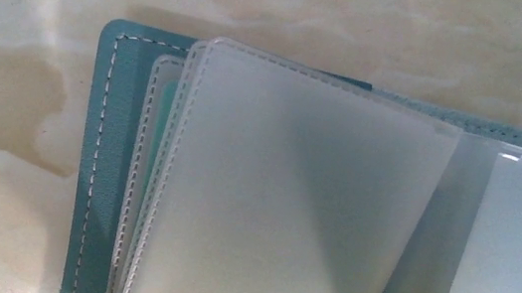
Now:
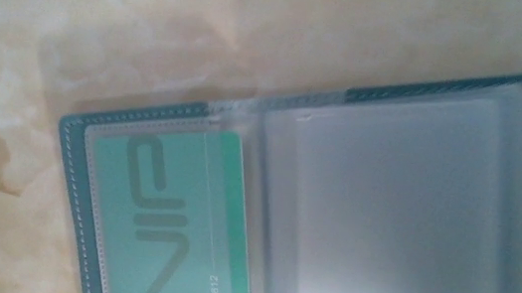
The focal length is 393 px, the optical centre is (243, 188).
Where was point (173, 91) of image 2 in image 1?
[402, 87]
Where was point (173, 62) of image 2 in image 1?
[414, 45]
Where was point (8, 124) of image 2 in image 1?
[76, 49]
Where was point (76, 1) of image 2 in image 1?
out of view
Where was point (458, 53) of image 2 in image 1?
out of view
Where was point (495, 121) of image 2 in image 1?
out of view
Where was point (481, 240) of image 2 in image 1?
out of view
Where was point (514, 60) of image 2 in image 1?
out of view
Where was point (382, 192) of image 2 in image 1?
out of view
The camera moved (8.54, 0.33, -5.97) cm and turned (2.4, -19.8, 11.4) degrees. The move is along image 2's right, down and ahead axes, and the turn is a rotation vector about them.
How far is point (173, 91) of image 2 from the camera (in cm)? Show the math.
Same point in image 1: (402, 87)
Lens distortion: small
Corrected for the turn = (402, 87) rotated by (-2.4, 19.8, -11.4) degrees = (560, 33)
Shift in x = 560 − 173 = 387 px
Pixels from centre = 560 − 243 = 317 px
Depth = (focal length × move right − pixels from centre × move ahead) / shift = (393 × 8.54 − 317 × (-5.97)) / 387 = (3356.22 − (-1892.49)) / 387 = 5248.71 / 387 = 13.6 cm
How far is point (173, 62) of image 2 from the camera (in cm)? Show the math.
Same point in image 1: (414, 45)
Lens distortion: small
Corrected for the turn = (414, 45) rotated by (-2.4, 19.8, -11.4) degrees = (565, -21)
Shift in x = 565 − 173 = 392 px
Pixels from centre = 565 − 243 = 322 px
Depth = (focal length × move right − pixels from centre × move ahead) / shift = (393 × 8.54 − 322 × (-5.97)) / 392 = (3356.22 − (-1922.34)) / 392 = 5278.56 / 392 = 13.5 cm
